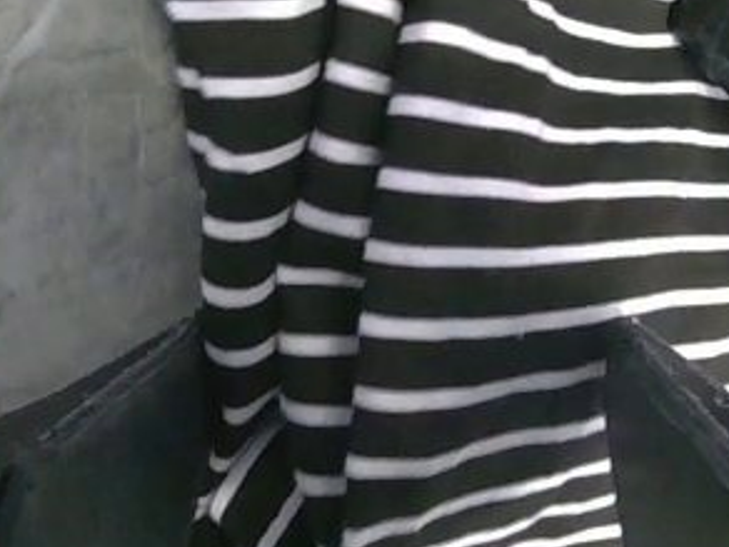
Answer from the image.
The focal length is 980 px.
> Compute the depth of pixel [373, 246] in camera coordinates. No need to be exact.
Maybe 13 cm.
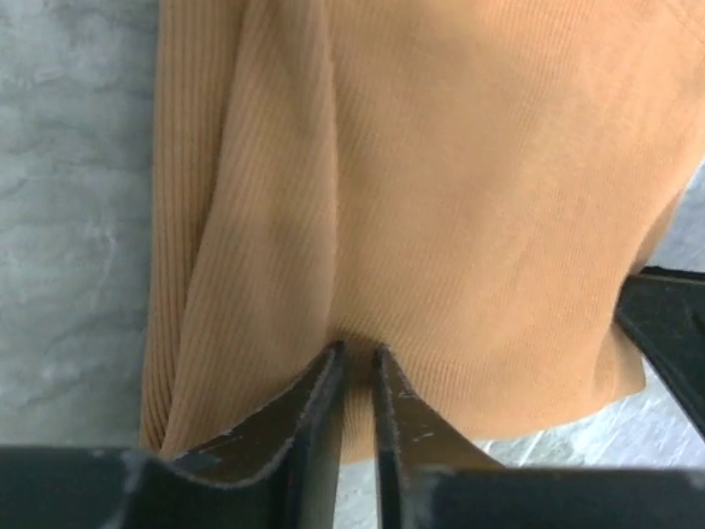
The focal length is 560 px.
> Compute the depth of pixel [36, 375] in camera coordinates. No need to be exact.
Maybe 11 cm.
